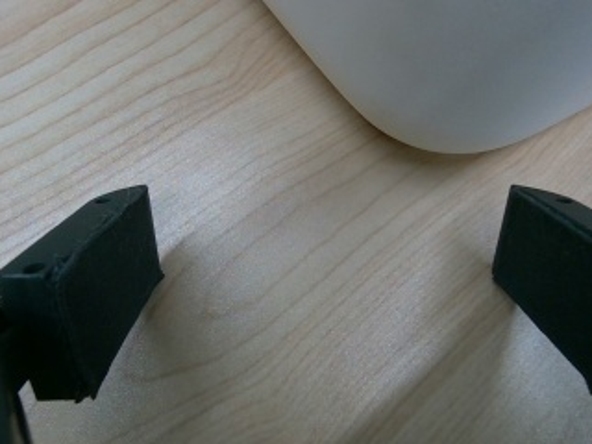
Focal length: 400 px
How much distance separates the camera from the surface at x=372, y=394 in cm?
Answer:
12.0
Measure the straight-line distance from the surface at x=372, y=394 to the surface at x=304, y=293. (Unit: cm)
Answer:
3.7
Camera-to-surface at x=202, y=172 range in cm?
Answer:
13.7
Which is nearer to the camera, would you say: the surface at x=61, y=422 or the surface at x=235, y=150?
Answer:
surface at x=61, y=422
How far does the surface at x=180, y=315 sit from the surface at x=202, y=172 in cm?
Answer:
4.8
